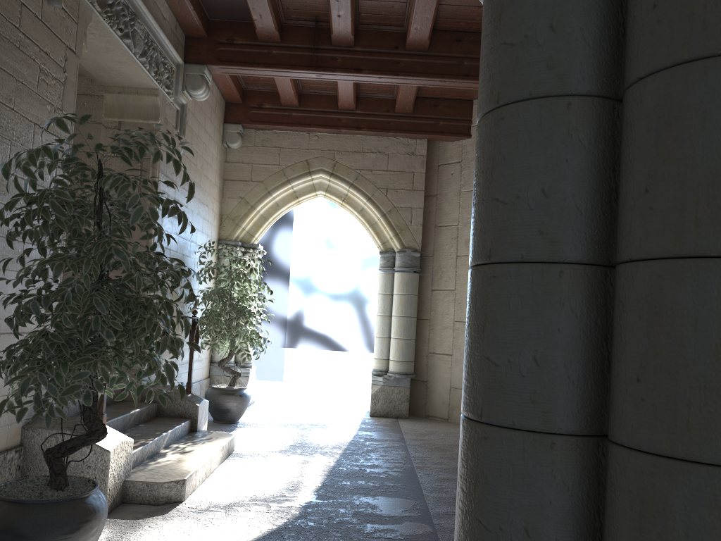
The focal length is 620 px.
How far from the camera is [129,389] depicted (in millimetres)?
2212

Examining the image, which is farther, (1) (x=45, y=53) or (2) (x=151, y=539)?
(1) (x=45, y=53)

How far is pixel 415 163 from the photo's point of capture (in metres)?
6.58

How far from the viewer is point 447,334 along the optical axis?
6.49m

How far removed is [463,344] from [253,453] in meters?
2.73

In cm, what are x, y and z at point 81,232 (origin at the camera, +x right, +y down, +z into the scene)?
(-102, -24, 227)

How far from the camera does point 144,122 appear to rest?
453cm

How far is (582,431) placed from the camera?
0.84 m

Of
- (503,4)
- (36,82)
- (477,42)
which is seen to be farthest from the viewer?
(477,42)

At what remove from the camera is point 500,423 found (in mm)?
876

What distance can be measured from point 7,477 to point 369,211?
15.1 ft

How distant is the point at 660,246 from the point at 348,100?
578 centimetres

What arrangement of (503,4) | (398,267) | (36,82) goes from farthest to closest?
1. (398,267)
2. (36,82)
3. (503,4)

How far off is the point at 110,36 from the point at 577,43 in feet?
11.4

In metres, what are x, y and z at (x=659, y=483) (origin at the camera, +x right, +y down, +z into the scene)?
(0.35, 0.21, 0.73)

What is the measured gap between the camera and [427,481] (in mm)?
3883

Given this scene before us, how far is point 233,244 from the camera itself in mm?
6525

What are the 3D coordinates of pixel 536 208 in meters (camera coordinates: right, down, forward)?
(0.24, -0.13, 0.87)

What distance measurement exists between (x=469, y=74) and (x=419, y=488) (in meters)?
3.22

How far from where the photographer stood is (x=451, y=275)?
6504 millimetres

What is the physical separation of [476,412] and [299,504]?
253 centimetres

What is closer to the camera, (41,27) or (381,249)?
(41,27)

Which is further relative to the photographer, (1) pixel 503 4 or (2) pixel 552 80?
(1) pixel 503 4
